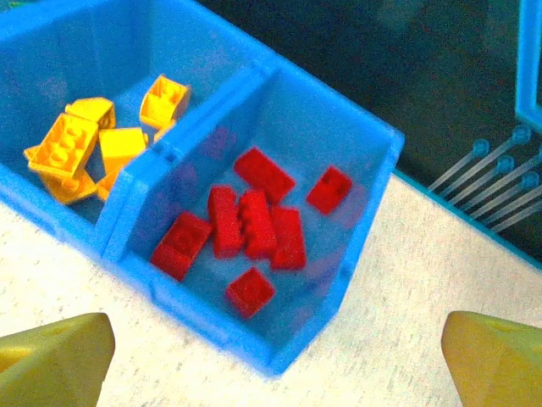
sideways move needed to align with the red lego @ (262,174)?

Left: 13 mm

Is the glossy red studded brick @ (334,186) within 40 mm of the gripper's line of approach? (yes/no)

No

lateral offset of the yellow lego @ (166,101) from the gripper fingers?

Left: 112 mm

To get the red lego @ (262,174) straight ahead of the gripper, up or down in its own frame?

Down

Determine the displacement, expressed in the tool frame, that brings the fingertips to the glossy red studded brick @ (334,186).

Right: 64 mm; down: 67 mm; forward: 266 mm

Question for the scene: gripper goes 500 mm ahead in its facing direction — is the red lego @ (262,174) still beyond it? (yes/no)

No

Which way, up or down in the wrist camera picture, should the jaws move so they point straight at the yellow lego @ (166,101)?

Up

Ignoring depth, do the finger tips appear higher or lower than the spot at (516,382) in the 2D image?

Higher

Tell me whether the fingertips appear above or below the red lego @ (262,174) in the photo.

Below

